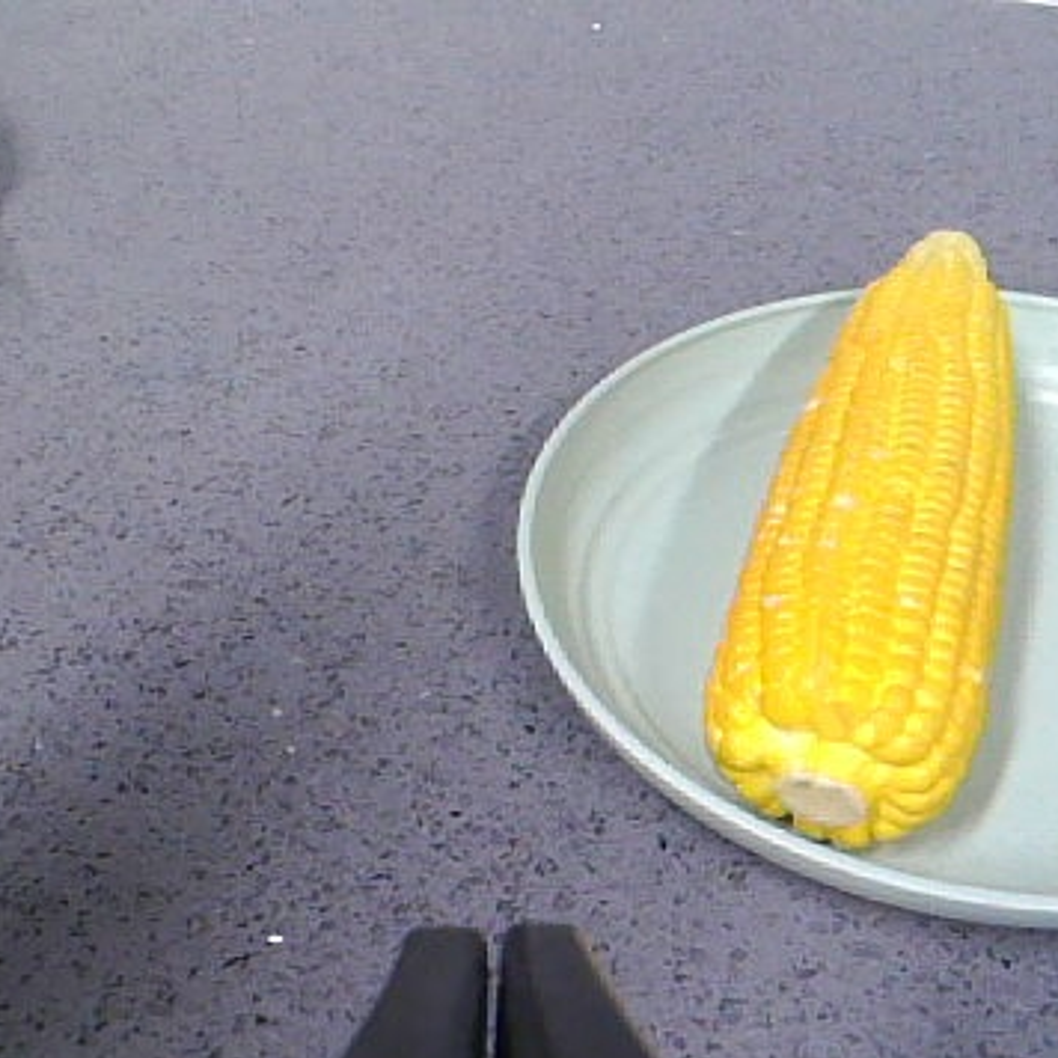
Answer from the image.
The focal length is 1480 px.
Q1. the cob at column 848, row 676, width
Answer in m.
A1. about 0.048 m

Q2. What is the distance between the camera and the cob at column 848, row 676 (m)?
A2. about 0.271 m

